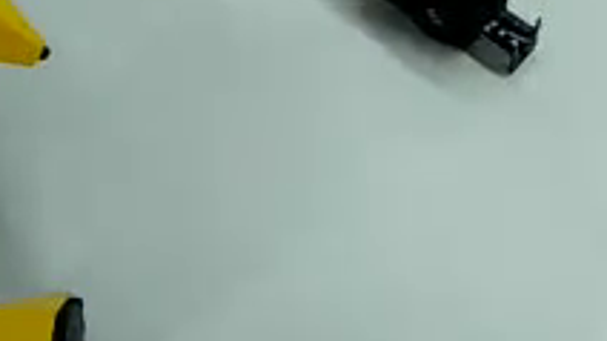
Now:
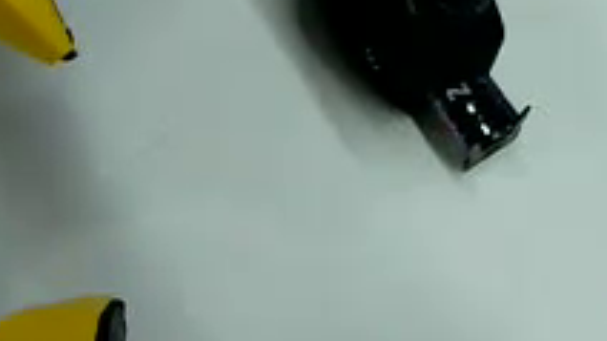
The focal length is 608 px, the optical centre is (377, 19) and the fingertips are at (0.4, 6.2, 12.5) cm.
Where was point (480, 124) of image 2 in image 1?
[511, 40]
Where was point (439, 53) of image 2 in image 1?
out of view
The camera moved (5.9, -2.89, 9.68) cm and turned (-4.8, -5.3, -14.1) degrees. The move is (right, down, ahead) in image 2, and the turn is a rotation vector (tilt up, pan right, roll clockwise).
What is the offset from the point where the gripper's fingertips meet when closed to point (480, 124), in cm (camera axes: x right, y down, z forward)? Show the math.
Match in image 1: (511, 40)
Lens distortion: small
With the camera's turn undone = (511, 40) rotated by (4.8, 5.3, 14.1) degrees = (567, 29)
Shift in y = 29 - 124 = -95 px
Pixels from centre = 29 - 19 = 10 px
Depth = (focal length * move down - pixels from centre * move ahead) / shift = (608 * (-2.89) - 10 * 9.68) / (-95) = (-1757.12 - 96.8) / (-95) = -1853.92 / (-95) = 19.5 cm
Right of the camera = (x - centre x) * depth / focal length = (480 - 377) * 19.5 / 608 = 3.3 cm
Down from the camera = (y - centre y) * depth / focal length = (124 - 19) * 19.5 / 608 = 3.4 cm
Offset = (right, down, depth) - fingertips = (3.3, 3.4, 19.5) - (0.4, 6.2, 12.5) = (2.9, -2.8, 7.0) cm
Would the fingertips close on that exact spot? no
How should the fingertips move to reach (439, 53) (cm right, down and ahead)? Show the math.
Match in image 1: out of view, so can't triangulate
Depth ≈ 18.5 cm
Right of the camera = (x - centre x) * depth / focal length = (439 - 377) * 18.5 / 608 = 1.9 cm
Down from the camera = (y - centre y) * depth / focal length = (53 - 19) * 18.5 / 608 = 1.0 cm
Offset = (right, down, depth) - fingertips = (1.9, 1.0, 18.5) - (0.4, 6.2, 12.5) = (1.5, -5.2, 6.0) cm
Would the fingertips close on that exact spot? no
